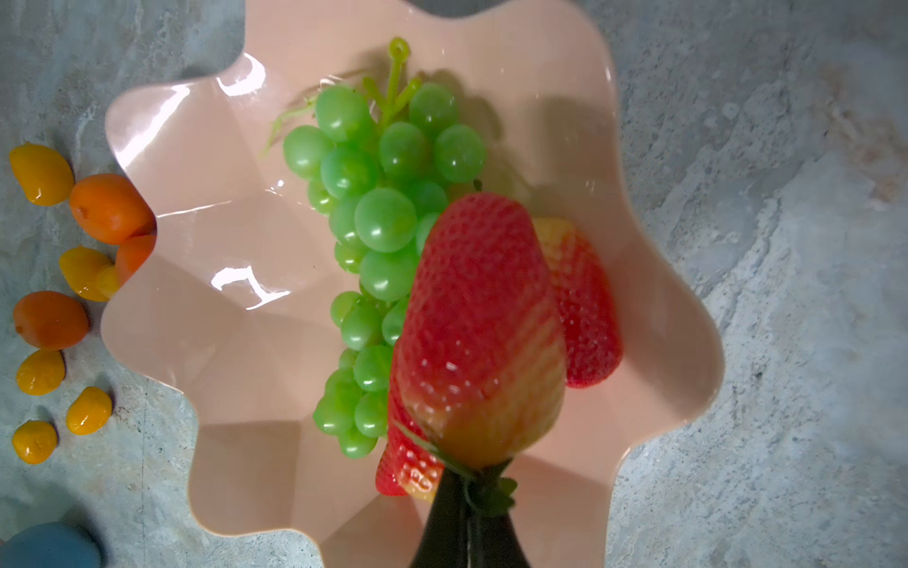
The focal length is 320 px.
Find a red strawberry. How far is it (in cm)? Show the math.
Location: (578, 275)
Edges: (564, 220), (598, 383)
Size in the image = √((598 - 564)² + (383 - 220)²) = 167 px
Actual size ≈ 5.4 cm
Depth = focal length · actual size / size in the image = 320 · 5.4 / 167 = 10.3 cm
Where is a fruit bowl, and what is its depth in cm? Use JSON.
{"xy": [215, 322], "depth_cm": 17.7}
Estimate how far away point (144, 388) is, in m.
0.262
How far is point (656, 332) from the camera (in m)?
0.102
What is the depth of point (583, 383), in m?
0.114
